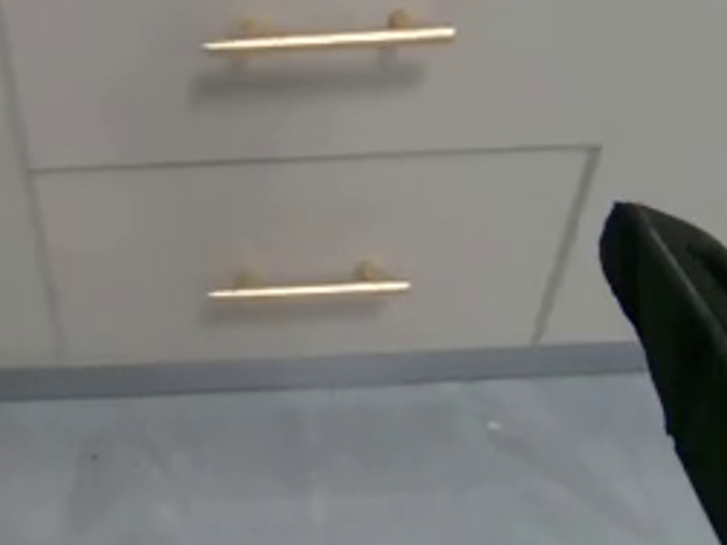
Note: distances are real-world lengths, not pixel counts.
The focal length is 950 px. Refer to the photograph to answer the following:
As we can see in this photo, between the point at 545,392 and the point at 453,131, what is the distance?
0.33m

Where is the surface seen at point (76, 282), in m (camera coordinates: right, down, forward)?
(-0.235, 0.009, 0.757)

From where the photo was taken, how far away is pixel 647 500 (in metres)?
0.89

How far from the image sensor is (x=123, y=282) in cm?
76.7

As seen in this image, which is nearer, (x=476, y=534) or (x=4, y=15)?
(x=4, y=15)

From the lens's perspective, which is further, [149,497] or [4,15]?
[149,497]

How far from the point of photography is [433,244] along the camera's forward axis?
806 millimetres

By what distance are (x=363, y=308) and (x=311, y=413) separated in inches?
4.37

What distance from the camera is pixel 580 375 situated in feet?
3.13

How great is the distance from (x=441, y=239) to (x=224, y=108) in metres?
0.23

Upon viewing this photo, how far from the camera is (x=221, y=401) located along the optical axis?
0.88 meters

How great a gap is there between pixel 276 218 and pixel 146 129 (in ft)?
0.45

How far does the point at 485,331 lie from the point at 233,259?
0.26 meters

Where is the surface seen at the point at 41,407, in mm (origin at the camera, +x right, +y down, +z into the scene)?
(-293, 124, 841)

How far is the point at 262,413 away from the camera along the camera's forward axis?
2.875ft

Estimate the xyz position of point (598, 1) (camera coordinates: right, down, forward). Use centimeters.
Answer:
(15.0, -17.9, 66.6)

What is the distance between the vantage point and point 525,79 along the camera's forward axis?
2.295ft

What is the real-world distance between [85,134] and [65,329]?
21.3 cm

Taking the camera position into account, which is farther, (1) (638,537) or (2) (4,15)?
(1) (638,537)

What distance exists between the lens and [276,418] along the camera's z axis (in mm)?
876

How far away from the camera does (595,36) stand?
2.256 ft
